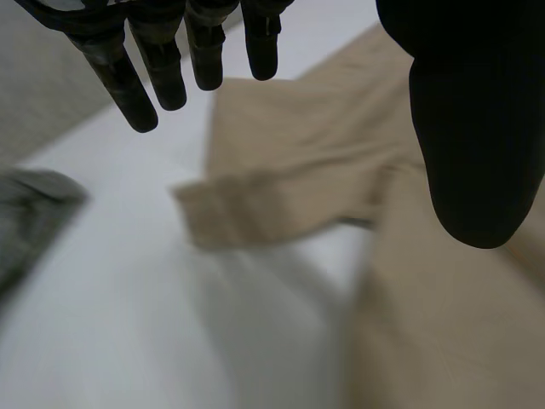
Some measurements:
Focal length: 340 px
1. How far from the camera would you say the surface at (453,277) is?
Estimated at 21.2 cm.
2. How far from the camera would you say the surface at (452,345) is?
Estimated at 18.8 cm.
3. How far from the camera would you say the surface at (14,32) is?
Estimated at 50.9 cm.
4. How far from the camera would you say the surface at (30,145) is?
Estimated at 59.5 cm.
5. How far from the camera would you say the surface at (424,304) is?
Estimated at 20.6 cm.
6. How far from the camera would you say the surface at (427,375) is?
Estimated at 18.2 cm.
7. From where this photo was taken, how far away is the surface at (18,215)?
Around 37.8 cm.
